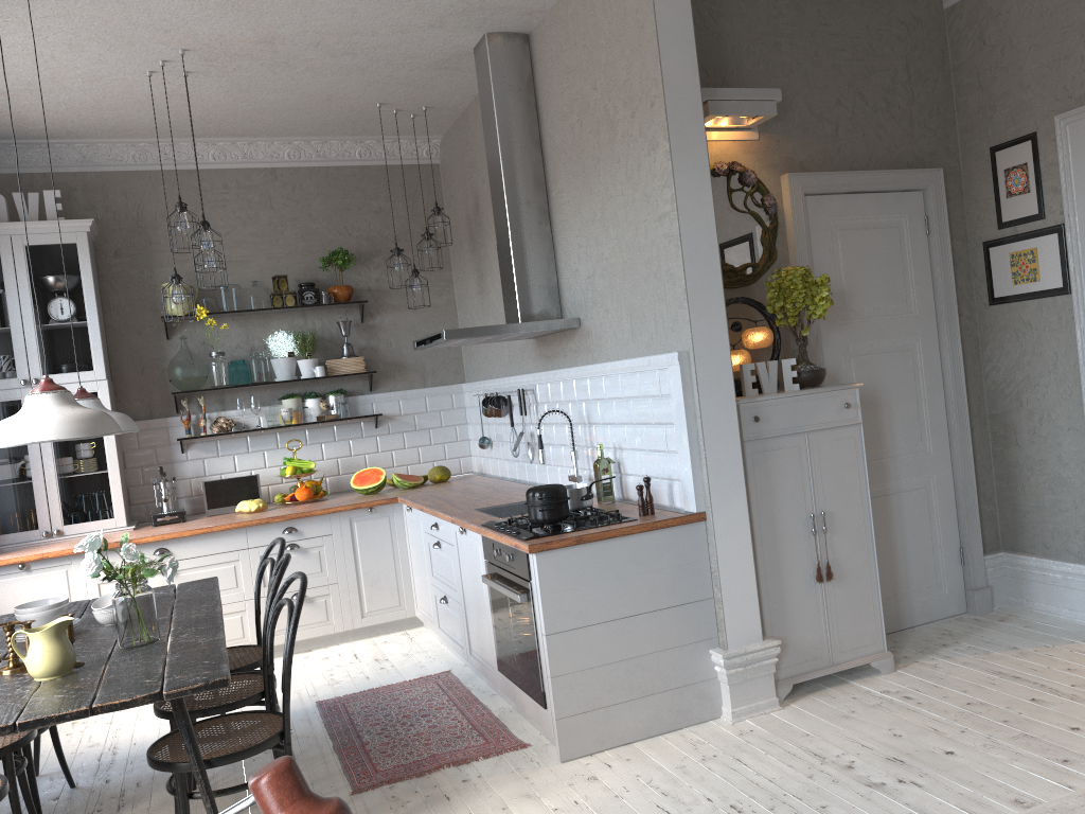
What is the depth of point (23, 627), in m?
2.976
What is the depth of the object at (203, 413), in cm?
616.5
